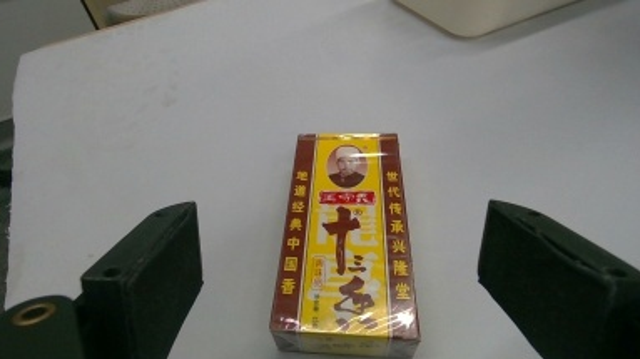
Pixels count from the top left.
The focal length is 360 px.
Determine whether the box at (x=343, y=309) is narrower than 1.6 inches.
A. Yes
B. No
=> B
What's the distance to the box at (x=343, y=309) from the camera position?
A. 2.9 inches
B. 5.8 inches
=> B
